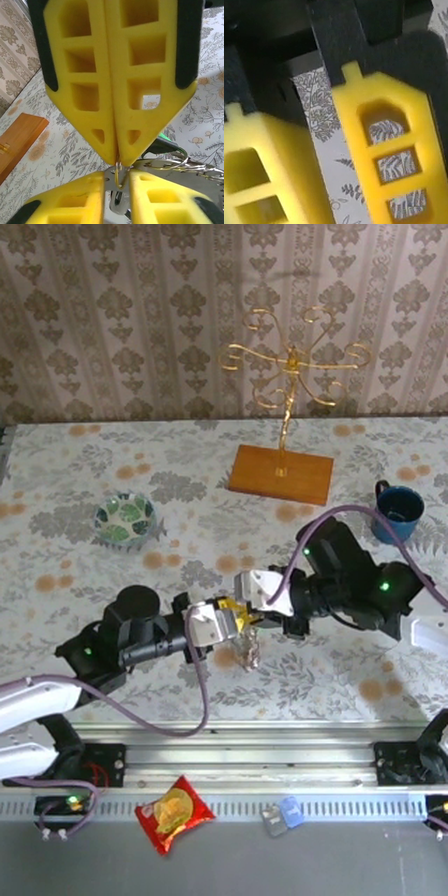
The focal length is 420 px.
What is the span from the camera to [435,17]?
0.409 metres

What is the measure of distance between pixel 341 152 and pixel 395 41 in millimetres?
232

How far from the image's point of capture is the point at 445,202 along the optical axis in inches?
3.89

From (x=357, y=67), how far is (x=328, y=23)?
0.011m

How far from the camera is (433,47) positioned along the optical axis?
0.303ft

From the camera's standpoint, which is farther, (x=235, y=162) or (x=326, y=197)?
(x=326, y=197)

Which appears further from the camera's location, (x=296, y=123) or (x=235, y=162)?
(x=296, y=123)

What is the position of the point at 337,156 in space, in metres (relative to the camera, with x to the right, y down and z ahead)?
(0.001, 0.033, 0.317)

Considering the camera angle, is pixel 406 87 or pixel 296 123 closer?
pixel 406 87

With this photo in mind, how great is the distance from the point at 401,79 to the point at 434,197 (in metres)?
0.029

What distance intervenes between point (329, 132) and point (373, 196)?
0.750 ft

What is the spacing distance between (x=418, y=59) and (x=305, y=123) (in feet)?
0.211

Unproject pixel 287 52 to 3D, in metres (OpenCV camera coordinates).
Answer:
(-0.015, -0.018, 0.130)

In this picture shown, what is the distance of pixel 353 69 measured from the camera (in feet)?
0.305

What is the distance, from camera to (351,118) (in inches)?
3.73

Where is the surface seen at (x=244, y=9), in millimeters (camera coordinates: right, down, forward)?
(-20, -22, 92)

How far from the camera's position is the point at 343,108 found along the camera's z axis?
0.309 feet

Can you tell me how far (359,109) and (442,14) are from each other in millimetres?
345

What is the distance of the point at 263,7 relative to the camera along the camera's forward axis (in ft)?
0.305

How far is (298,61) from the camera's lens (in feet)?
0.445

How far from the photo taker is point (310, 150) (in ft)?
0.451
